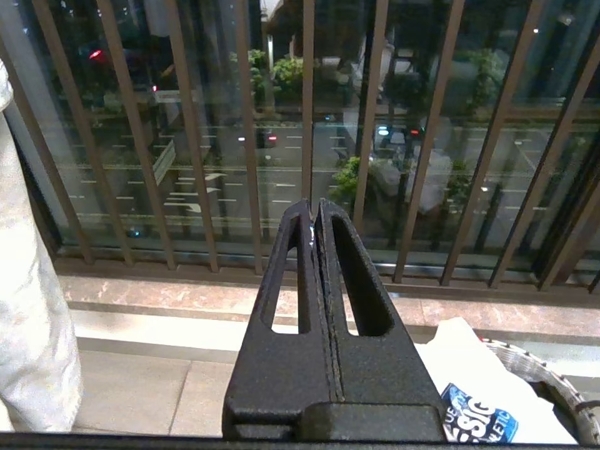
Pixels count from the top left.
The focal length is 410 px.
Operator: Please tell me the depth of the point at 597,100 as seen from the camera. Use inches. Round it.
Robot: About 32in.
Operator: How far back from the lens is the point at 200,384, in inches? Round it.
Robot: Roughly 49in from the viewpoint.
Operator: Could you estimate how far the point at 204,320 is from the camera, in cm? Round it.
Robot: The camera is 124cm from the point at 204,320.
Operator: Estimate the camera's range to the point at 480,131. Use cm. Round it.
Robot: 88cm.
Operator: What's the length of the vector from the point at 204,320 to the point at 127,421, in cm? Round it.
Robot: Best guess: 36cm.
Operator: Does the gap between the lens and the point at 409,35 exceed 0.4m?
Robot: yes
